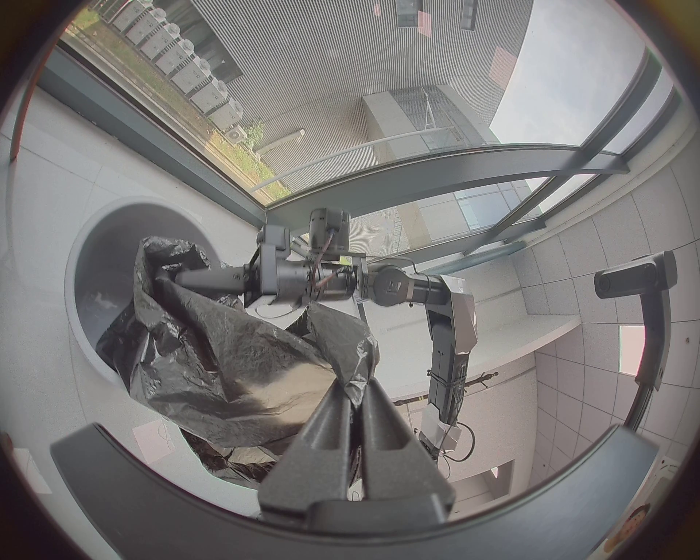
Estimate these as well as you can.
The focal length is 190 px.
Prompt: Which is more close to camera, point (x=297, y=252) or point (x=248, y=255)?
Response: Point (x=248, y=255)

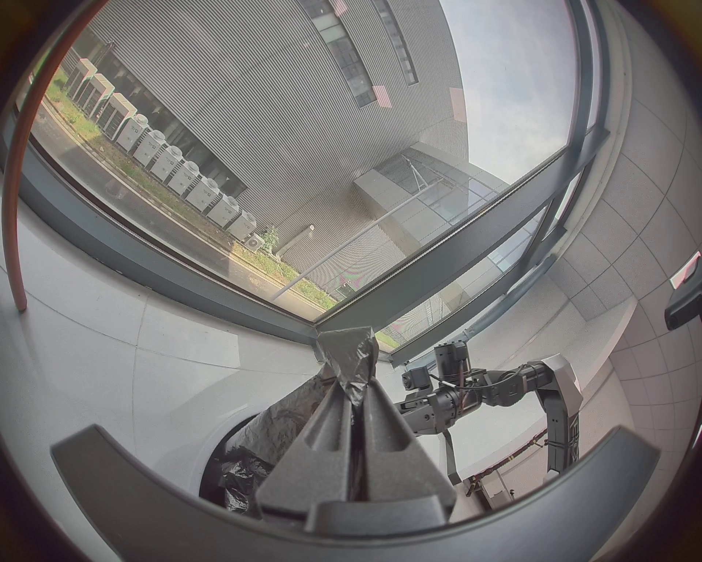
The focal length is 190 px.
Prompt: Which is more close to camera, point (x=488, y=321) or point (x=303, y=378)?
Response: Point (x=303, y=378)

